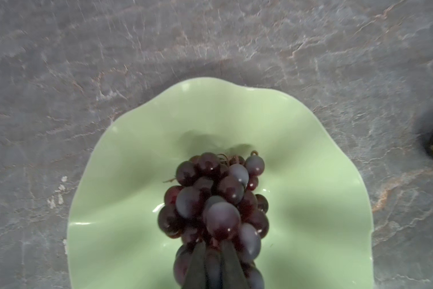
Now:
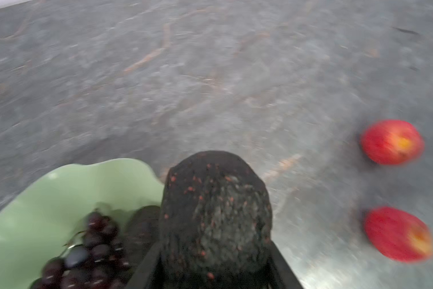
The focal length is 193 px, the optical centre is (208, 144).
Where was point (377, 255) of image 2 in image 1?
out of view
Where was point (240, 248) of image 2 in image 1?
moved
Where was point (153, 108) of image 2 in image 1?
[295, 37]
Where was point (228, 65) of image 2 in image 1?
[416, 2]
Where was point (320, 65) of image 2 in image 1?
out of view
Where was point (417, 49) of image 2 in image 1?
out of view
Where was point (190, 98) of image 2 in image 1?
[348, 37]
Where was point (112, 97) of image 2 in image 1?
[245, 5]
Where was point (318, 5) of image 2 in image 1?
out of view
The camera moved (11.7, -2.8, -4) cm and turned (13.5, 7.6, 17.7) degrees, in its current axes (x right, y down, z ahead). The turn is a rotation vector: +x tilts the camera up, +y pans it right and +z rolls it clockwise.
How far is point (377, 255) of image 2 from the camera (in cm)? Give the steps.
In image 1: out of view, so can't triangulate
Depth by eye ≈ 23.4 cm
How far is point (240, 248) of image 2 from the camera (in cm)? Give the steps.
In image 1: it moved, so can't triangulate
Depth by eye ≈ 6.1 cm
